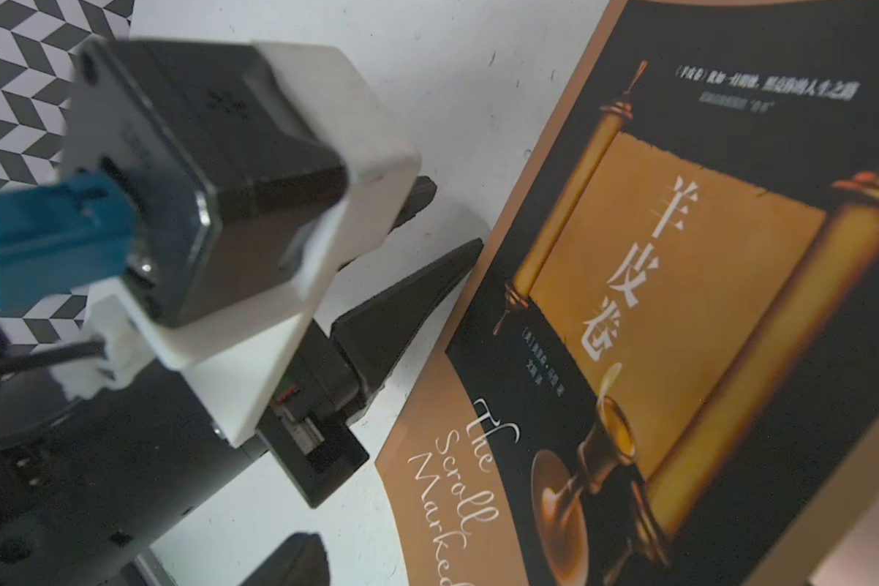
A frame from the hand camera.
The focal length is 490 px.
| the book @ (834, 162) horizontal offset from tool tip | Right 73 mm. |
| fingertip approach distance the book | 33 mm. |
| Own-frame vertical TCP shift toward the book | Up. |
